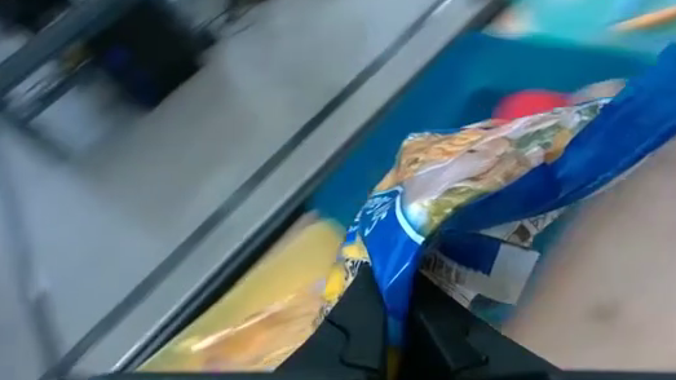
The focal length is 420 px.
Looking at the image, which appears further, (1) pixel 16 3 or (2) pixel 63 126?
(2) pixel 63 126

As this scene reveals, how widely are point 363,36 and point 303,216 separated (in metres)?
2.124

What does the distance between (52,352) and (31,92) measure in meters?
1.673

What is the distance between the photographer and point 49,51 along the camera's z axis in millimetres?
2522

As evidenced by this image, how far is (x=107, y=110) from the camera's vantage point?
2.884m

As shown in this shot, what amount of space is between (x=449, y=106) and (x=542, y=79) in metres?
0.095

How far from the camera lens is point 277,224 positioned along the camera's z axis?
0.441 m

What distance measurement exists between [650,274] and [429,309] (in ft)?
1.007

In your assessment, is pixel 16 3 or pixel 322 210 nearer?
pixel 322 210

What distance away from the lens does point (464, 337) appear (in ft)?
0.216

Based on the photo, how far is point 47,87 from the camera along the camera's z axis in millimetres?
2609

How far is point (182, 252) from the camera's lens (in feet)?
6.079

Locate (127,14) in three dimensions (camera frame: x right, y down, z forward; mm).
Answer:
(-1213, -1009, 2481)

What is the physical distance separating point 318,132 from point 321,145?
0.093 m

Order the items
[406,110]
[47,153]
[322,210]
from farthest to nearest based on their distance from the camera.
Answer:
1. [47,153]
2. [406,110]
3. [322,210]

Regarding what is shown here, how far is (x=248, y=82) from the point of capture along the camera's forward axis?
2.545 meters

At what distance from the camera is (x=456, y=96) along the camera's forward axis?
1.507ft

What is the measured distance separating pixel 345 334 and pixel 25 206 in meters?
3.123

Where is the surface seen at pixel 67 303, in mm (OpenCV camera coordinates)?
(-1236, 518, 1914)

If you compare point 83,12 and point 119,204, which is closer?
point 119,204

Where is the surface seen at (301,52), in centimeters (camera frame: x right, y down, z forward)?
(-21.2, -81.5, 253.0)

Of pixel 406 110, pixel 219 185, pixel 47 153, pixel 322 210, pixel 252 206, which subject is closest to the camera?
pixel 322 210

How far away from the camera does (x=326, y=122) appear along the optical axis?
2.033 m
